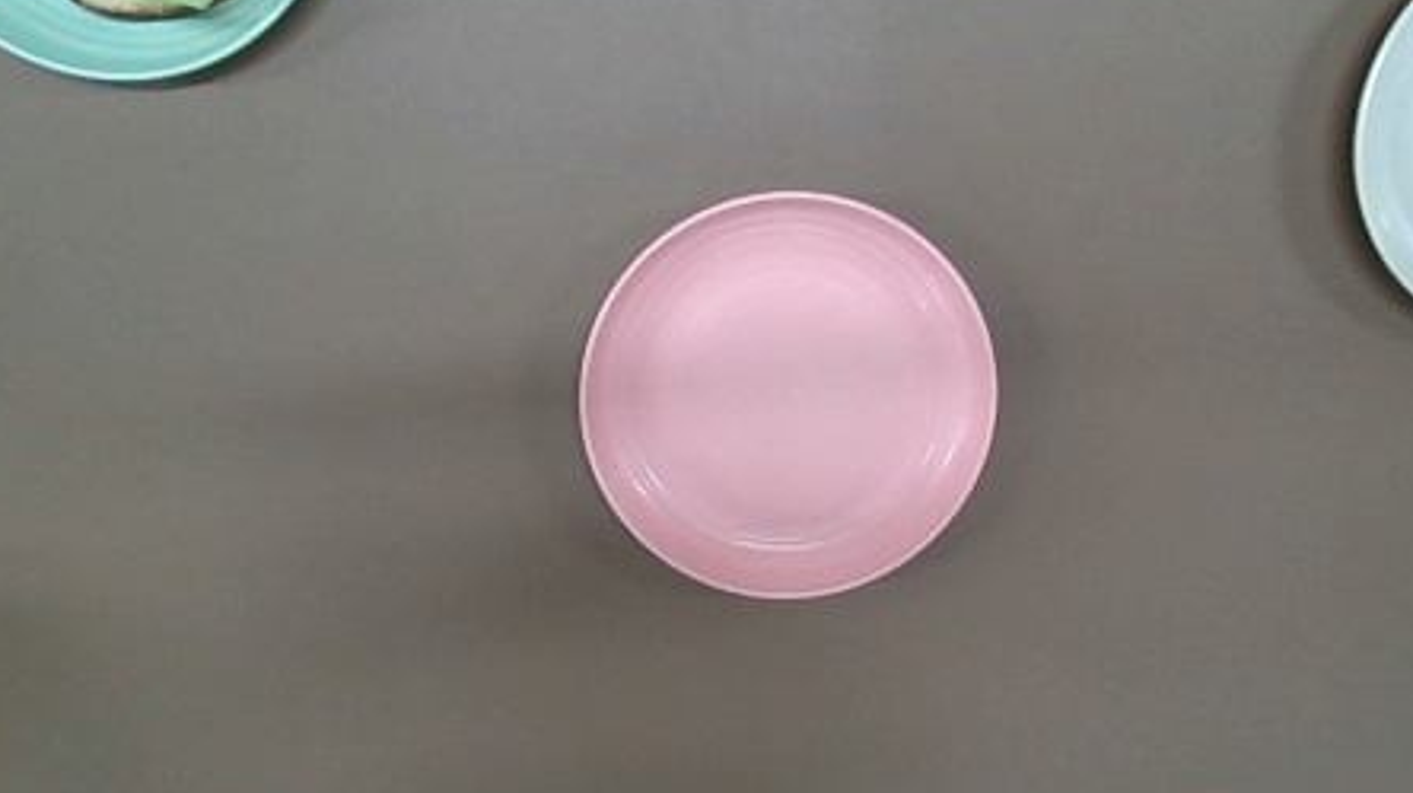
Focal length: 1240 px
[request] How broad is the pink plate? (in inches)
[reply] It measures about 7.8 in.
